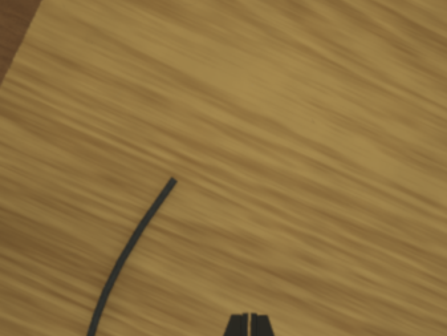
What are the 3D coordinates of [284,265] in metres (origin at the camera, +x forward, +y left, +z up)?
(0.352, -0.049, -0.078)

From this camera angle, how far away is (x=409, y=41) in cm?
36.1

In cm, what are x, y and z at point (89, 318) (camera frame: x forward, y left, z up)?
(35.3, 10.4, -11.7)

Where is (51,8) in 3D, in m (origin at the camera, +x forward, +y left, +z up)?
(0.369, 0.136, 0.126)

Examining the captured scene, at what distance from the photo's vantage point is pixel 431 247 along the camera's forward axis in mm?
350

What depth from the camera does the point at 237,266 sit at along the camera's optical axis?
0.353m

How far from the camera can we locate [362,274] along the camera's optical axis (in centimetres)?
35.0

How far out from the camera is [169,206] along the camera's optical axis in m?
0.357

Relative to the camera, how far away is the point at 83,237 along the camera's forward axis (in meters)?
0.357

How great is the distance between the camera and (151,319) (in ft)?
1.155

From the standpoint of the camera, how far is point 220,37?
1.197 feet

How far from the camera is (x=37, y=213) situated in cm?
36.0
